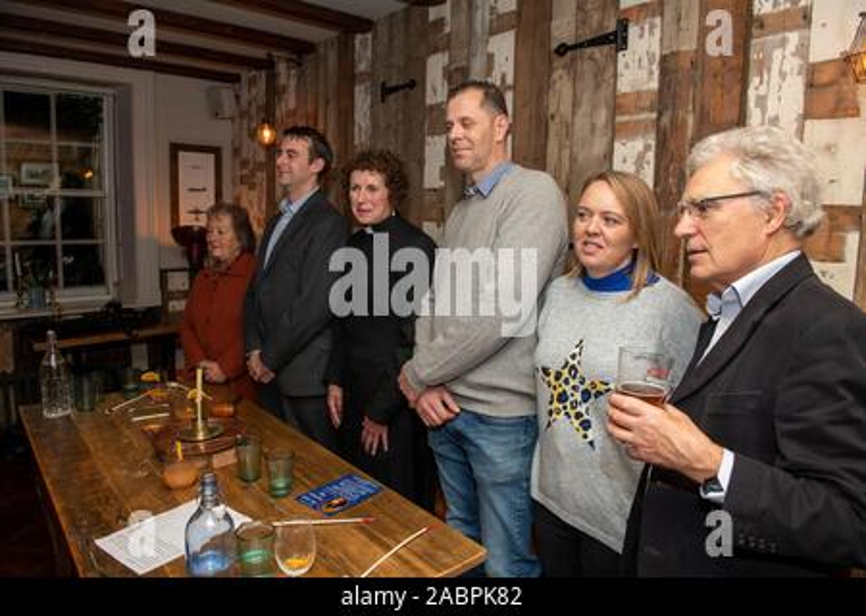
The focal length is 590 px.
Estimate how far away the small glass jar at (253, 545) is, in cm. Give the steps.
Edge pixels: (255, 520), (255, 576)
True span ≈ 11.8 cm
Apparent span = 576 − 520 = 56 px
Depth = focal length × true span / apparent span = 590 × 11.8 / 56 = 124.3 cm
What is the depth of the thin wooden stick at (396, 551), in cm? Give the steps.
Edge pixels: (360, 577), (427, 526)
True span ≈ 18.8 cm
Apparent span = √((427 − 360)² + (577 − 526)²) = 84 px
Depth = focal length × true span / apparent span = 590 × 18.8 / 84 = 132.0 cm
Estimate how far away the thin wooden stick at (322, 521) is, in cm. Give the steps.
Edge pixels: (271, 523), (371, 520)
True span ≈ 24.1 cm
Apparent span = √((371 − 271)² + (523 − 520)²) = 100 px
Depth = focal length × true span / apparent span = 590 × 24.1 / 100 = 142.2 cm
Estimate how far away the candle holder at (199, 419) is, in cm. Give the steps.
Edge pixels: (194, 388), (194, 442)
True span ≈ 17.2 cm
Apparent span = 442 − 388 = 54 px
Depth = focal length × true span / apparent span = 590 × 17.2 / 54 = 187.9 cm
